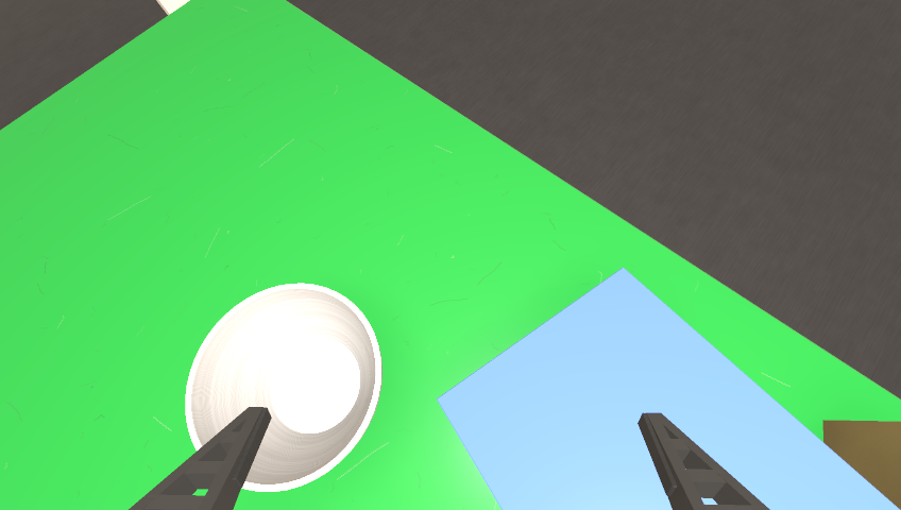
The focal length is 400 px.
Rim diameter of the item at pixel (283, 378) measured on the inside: 10.1cm
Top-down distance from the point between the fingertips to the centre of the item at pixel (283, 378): 9.9cm
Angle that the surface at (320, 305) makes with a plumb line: 22 deg
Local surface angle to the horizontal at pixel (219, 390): 68 deg
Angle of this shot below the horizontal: 68 deg
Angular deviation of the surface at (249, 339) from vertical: 25 deg
